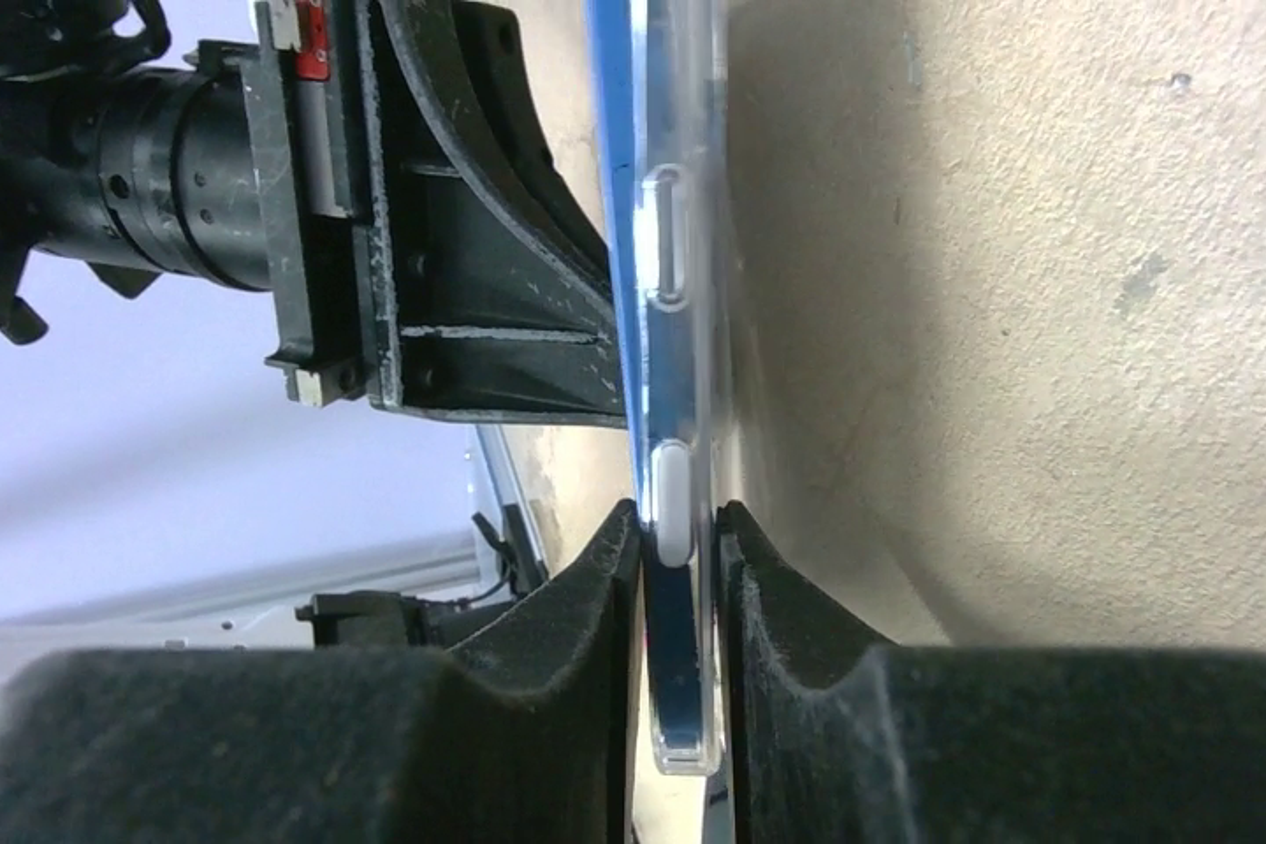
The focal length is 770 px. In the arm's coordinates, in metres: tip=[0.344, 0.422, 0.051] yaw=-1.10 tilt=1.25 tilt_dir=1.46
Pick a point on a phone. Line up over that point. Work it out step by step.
Phone: at (665, 352)
Going straight down, the gripper lands at: (823, 488)
Gap right in the image: about 0.025 m (measured parallel to the ground, though from here the point appears left of the landing spot)
Gap up in the image: about 0.038 m
Image right, in the arm's axes = (cos(yaw), sin(yaw)) = (cos(-1.10), sin(-1.10)) = (0.454, -0.891)
Image up, in the arm's axes = (-sin(yaw), cos(yaw)) = (0.891, 0.454)
Move = gap right * image right + gap up * image up = 0.025 * (0.454, -0.891) + 0.038 * (0.891, 0.454) = (0.045, -0.005) m
Goal = tip + move = (0.344, 0.422) + (0.045, -0.005) = (0.389, 0.417) m
Distance to move = sqrt(0.045^2 + (-0.005)^2) = 0.045 m
Already lined up (within 0.02 m)? 0.045 >= 0.02, so no
